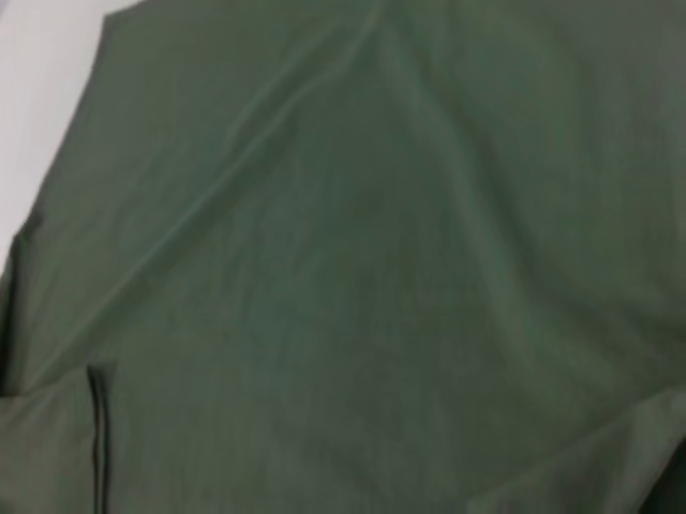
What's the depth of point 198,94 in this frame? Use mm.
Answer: around 487 mm
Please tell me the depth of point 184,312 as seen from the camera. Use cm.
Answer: around 37.1 cm
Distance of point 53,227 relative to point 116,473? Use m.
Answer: around 0.243 m
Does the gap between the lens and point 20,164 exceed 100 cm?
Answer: no
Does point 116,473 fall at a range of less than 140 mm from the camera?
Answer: no
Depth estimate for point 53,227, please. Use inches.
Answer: around 20.0 in
